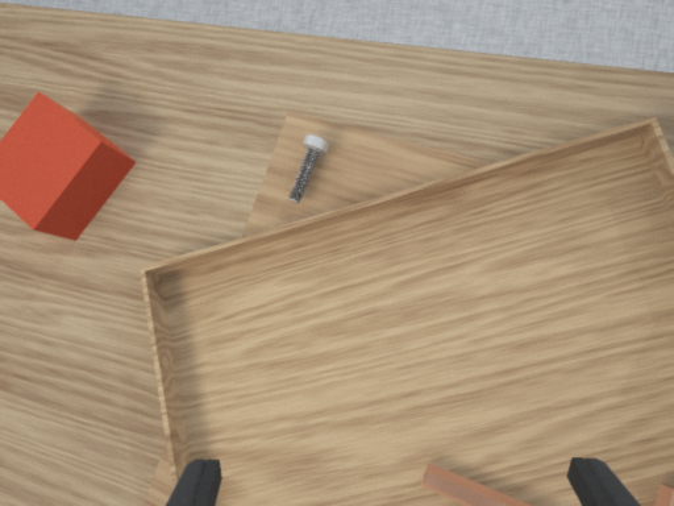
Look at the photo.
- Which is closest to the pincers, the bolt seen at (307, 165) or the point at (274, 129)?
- the bolt seen at (307, 165)
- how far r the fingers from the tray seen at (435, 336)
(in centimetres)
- 10.8 centimetres
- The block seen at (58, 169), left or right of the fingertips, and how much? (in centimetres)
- left by 13.4 centimetres
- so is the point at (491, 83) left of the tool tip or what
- no
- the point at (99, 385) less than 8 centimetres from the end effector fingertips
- no
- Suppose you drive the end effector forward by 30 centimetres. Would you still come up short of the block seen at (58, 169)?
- no
